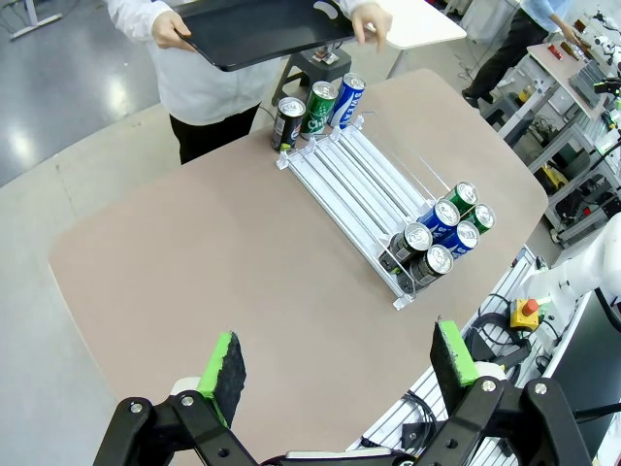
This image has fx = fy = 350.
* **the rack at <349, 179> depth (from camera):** 73 centimeters
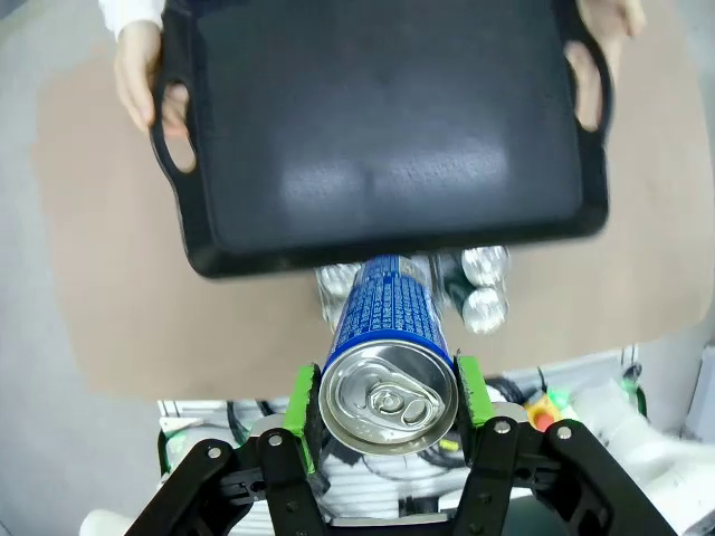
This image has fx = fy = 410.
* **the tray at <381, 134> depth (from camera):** 34 centimeters
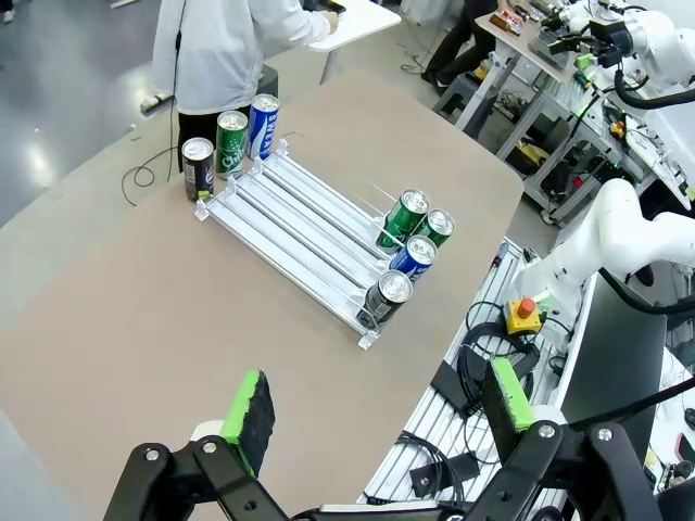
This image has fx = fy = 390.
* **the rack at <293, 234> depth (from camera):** 70 centimeters
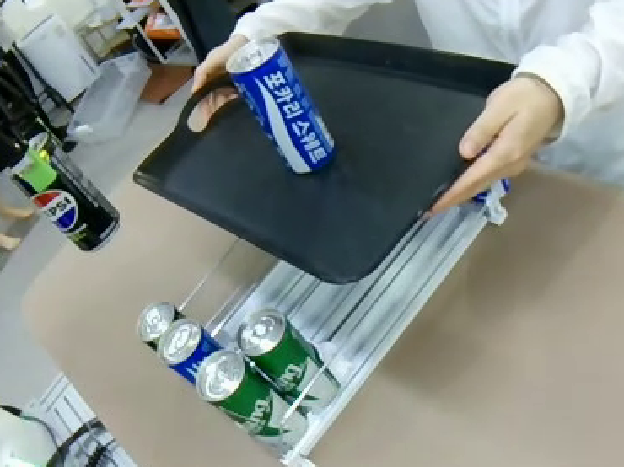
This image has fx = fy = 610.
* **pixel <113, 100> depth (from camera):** 323 centimeters
